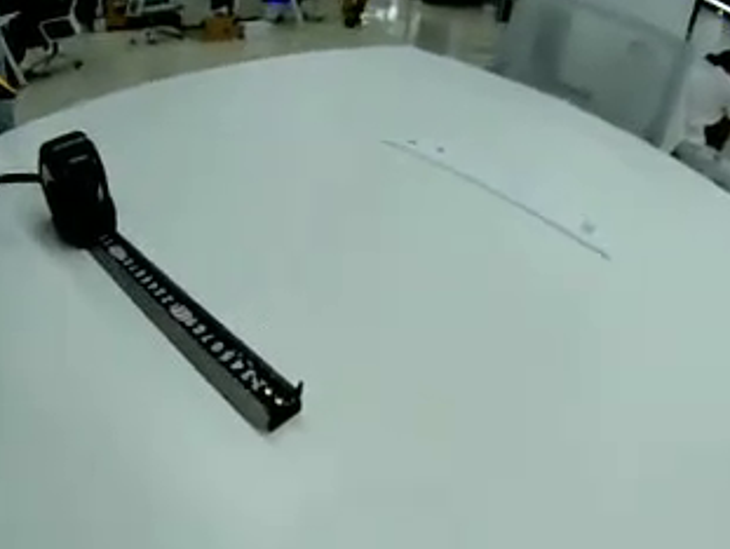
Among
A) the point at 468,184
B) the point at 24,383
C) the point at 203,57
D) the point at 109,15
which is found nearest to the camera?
the point at 24,383

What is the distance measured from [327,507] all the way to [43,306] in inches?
9.53

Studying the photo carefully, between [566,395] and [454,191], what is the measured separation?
24.1 cm

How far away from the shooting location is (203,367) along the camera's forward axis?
0.271 metres

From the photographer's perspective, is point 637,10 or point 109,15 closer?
point 637,10

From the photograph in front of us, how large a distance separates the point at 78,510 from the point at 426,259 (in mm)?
293

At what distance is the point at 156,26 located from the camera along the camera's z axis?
4.116 meters

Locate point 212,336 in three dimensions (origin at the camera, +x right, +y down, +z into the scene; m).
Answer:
(-0.090, 0.035, 0.283)

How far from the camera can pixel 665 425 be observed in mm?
285

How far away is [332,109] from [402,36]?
13.252ft

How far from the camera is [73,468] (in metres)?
0.212

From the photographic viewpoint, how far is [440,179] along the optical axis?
1.602 feet

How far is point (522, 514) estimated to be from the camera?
0.227 m

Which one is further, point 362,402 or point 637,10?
point 637,10

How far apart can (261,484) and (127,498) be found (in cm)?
6.9

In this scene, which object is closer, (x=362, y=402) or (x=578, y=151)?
(x=362, y=402)

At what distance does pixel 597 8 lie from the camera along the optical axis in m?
0.951

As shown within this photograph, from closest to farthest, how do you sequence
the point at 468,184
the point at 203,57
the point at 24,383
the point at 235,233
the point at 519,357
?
the point at 24,383 < the point at 519,357 < the point at 235,233 < the point at 468,184 < the point at 203,57

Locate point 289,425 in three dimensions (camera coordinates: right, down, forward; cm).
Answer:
(-4.0, 8.0, 25.3)

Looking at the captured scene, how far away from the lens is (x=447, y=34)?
4.319m

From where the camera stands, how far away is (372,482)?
0.767 feet

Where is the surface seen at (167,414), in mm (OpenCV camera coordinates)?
(-108, 74, 248)

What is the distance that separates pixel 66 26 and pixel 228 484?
500.3cm
